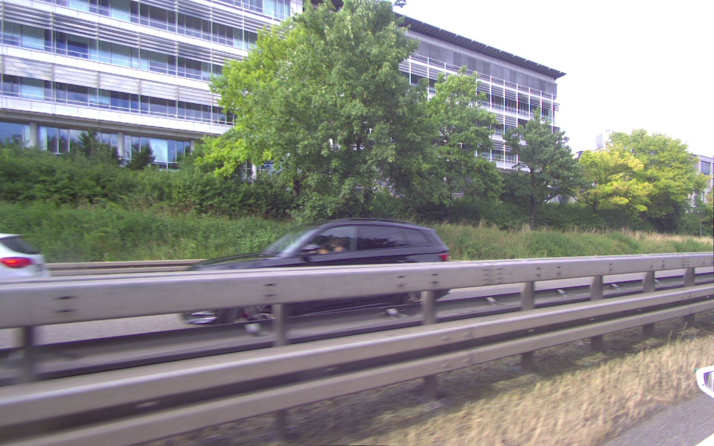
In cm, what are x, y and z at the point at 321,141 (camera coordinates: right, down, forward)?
(-147, -314, 1412)

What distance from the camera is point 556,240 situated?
25.8 m

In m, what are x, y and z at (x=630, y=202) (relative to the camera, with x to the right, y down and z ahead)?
(28.63, -2.32, 38.67)

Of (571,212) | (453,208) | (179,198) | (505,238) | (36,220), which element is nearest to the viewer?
(36,220)

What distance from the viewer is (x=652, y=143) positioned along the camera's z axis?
4197 cm

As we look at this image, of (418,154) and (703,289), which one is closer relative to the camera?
(703,289)

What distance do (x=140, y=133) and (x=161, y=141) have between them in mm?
1590

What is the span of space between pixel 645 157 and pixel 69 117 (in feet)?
190

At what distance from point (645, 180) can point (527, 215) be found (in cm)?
1783

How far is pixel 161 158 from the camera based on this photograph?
1200 inches

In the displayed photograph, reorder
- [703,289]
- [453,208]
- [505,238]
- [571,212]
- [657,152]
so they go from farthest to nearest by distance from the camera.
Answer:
[657,152], [571,212], [453,208], [505,238], [703,289]

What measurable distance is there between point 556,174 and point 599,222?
1070 centimetres

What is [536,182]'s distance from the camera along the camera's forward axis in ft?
119

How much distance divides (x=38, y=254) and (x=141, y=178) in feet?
44.4

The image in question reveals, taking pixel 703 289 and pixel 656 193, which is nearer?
pixel 703 289

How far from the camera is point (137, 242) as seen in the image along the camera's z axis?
44.5ft

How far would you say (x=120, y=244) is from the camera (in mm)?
13252

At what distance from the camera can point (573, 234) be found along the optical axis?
28.4 metres

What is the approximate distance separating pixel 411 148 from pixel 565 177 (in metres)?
21.7

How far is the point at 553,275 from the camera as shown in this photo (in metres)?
3.77

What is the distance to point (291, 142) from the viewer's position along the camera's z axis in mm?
14492

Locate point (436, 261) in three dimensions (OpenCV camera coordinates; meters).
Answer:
(0.70, 0.31, 3.38)

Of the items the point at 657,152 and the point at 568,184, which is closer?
the point at 568,184
